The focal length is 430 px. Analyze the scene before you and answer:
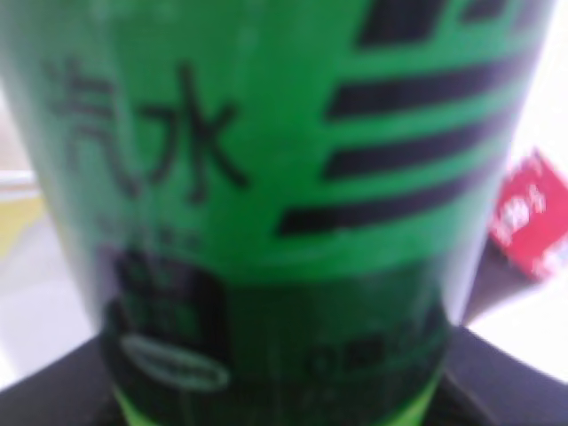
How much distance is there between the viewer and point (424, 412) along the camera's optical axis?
6.7 centimetres

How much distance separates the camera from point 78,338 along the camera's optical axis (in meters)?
0.176

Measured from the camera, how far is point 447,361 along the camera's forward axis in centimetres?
7.1

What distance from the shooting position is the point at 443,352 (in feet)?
0.235

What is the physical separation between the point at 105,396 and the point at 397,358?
43 mm

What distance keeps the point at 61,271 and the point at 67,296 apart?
0.59 inches

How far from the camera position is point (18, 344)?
16.4 cm

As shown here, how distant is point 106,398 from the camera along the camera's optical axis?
6.1 cm

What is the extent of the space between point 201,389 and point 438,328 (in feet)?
0.134

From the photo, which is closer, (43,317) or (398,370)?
(398,370)

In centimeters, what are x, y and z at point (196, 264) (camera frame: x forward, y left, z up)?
(5.6, 1.1, -0.9)

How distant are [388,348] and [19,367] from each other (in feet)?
0.490

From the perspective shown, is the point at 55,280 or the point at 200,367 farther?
the point at 55,280

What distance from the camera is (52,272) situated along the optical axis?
195 mm

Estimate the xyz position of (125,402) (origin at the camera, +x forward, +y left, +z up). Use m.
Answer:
(0.062, 0.022, -0.029)

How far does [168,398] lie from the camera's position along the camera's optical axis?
6.6 centimetres
